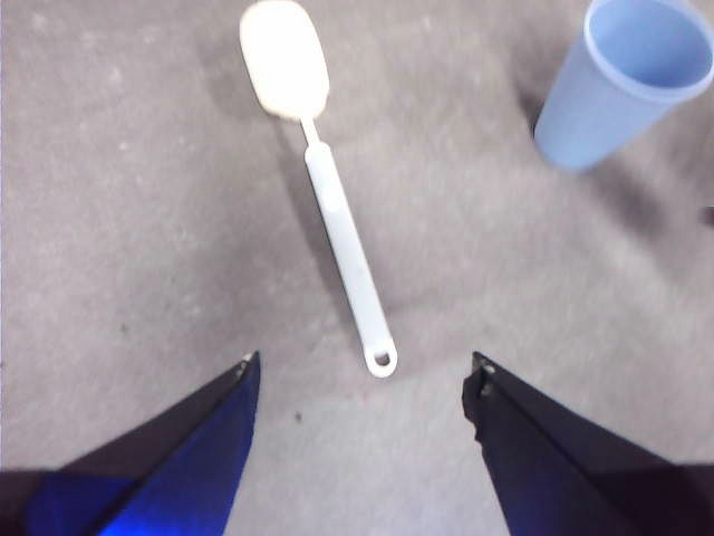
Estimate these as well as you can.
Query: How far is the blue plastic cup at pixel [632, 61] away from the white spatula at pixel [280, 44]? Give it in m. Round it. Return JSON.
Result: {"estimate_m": 0.24}
